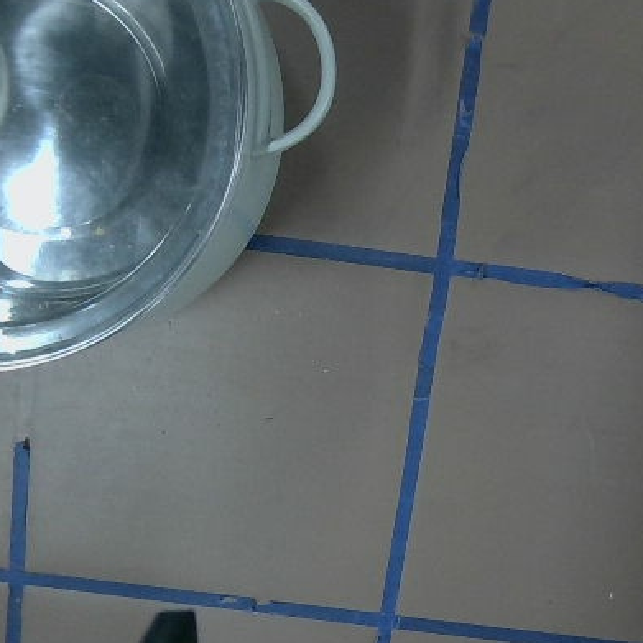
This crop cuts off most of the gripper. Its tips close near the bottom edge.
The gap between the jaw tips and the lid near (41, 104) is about 13 inches.
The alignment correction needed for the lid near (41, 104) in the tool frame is 7 inches to the left and 6 inches up.
